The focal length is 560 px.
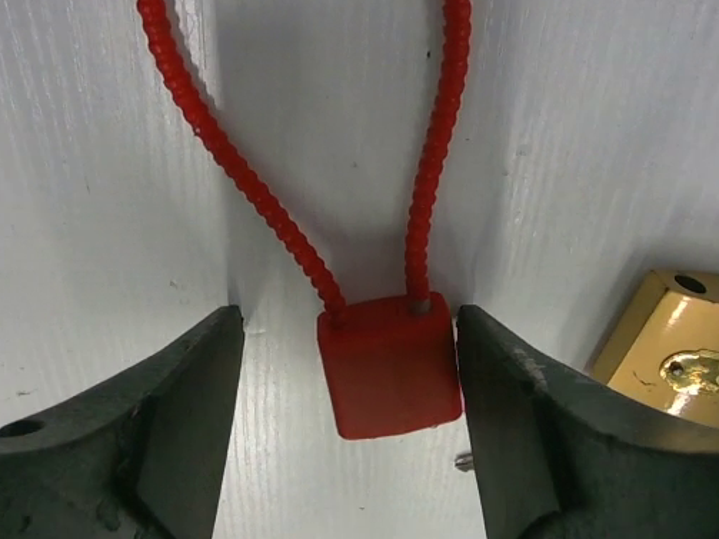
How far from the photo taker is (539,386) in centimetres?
9.2

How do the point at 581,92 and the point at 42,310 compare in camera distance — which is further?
the point at 42,310

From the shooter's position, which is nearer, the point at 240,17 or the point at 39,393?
the point at 240,17

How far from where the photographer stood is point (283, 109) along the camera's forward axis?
0.12 meters

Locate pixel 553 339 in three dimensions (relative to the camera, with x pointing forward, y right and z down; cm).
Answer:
(15.6, 5.4, 1.9)

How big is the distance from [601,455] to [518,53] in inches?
3.21

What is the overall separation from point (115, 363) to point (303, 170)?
8.4 centimetres

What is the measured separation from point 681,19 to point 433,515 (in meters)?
0.17

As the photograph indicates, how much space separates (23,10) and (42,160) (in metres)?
0.03

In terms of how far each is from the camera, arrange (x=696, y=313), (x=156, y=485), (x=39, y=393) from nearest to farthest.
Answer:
1. (x=156, y=485)
2. (x=696, y=313)
3. (x=39, y=393)

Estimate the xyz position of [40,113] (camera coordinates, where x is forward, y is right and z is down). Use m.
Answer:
(0.120, -0.070, -0.034)

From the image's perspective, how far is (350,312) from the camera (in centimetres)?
14.2

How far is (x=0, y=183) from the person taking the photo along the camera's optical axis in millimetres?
130

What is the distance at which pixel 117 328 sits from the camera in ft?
0.51

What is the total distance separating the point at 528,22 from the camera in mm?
109

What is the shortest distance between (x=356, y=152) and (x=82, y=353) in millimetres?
100

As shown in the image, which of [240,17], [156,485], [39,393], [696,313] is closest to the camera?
[156,485]

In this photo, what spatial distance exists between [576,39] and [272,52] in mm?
62

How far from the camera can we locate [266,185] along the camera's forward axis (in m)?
0.13

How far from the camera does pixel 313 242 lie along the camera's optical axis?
0.453 ft

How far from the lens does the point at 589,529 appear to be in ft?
0.23

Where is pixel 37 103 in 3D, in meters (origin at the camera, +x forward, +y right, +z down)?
(0.119, -0.070, -0.036)

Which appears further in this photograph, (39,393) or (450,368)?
(39,393)
